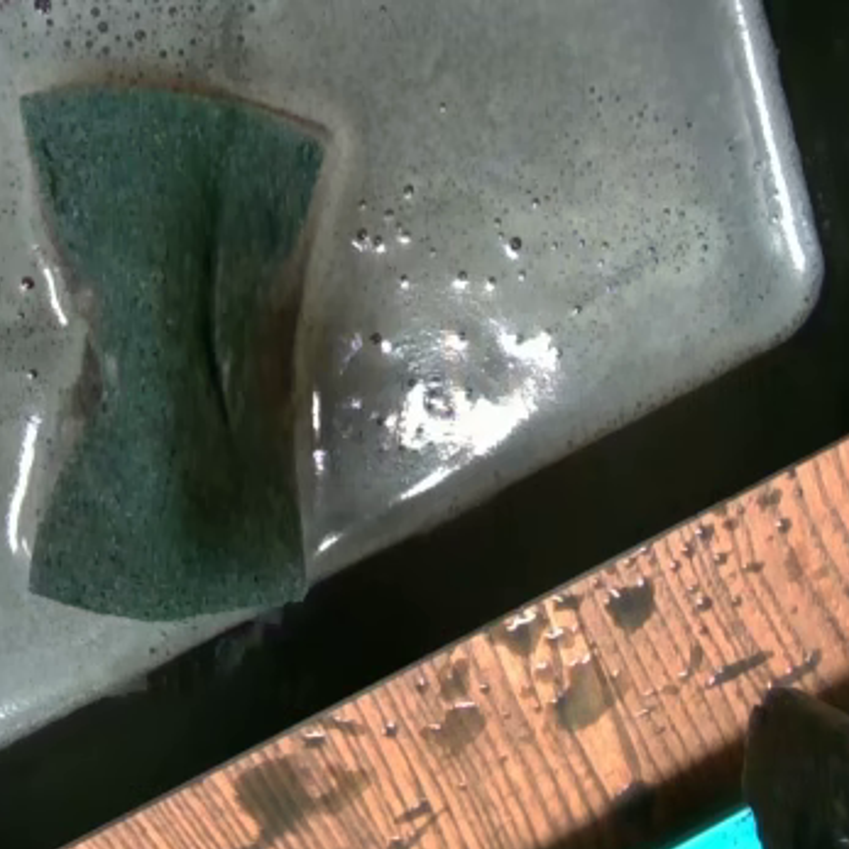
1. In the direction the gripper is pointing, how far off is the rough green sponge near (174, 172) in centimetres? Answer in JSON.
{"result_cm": 6.0}
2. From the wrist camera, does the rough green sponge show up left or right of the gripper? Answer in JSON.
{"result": "left"}
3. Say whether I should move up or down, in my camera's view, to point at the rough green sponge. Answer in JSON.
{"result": "up"}
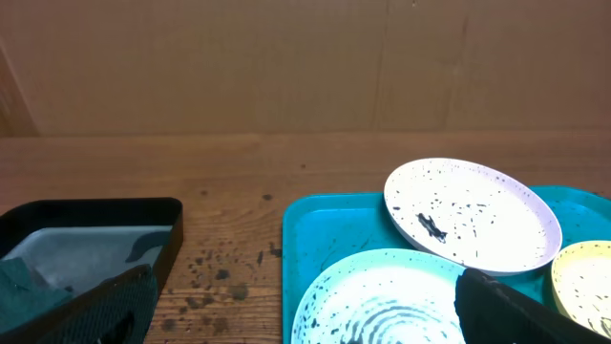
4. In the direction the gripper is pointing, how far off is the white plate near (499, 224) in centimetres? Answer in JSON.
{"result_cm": 22.1}
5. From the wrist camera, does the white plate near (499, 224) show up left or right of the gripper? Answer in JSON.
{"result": "right"}
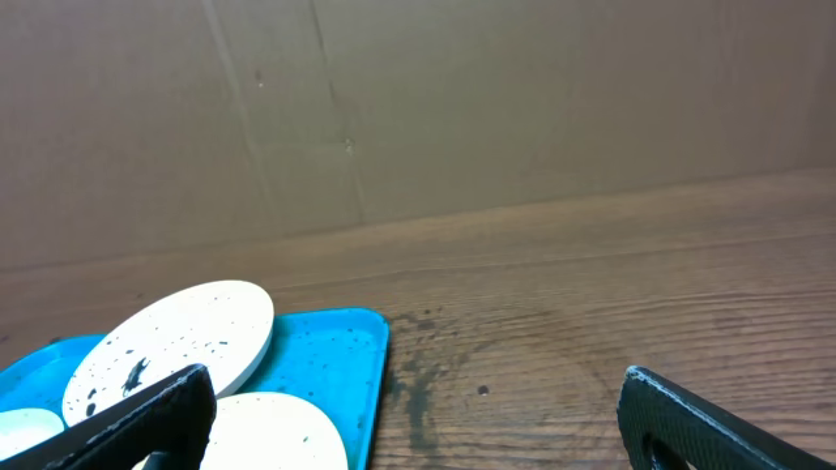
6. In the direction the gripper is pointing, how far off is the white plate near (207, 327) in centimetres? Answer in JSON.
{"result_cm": 28.3}
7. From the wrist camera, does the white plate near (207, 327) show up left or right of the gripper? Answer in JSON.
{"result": "left"}
